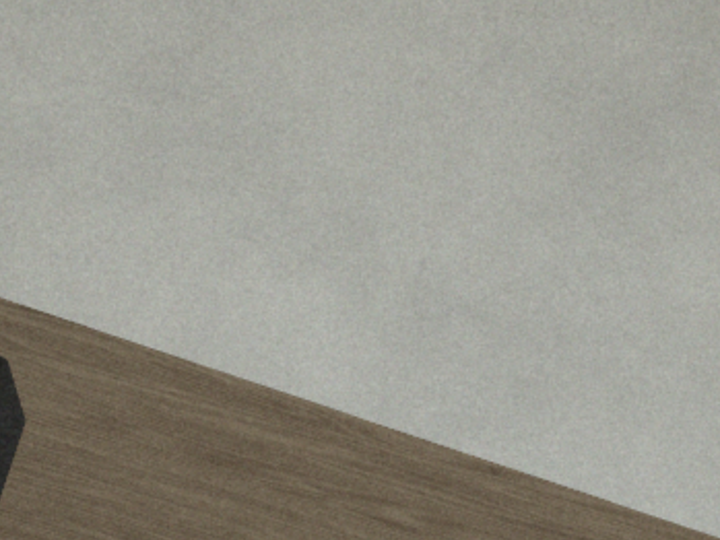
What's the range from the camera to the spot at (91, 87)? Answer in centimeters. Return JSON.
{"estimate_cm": 23.2}

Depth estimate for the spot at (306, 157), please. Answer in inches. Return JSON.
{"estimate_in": 9.5}

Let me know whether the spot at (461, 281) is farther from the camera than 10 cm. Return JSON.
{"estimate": true}

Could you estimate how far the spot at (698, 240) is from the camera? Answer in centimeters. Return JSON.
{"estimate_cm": 24.8}

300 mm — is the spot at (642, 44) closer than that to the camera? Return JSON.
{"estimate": true}

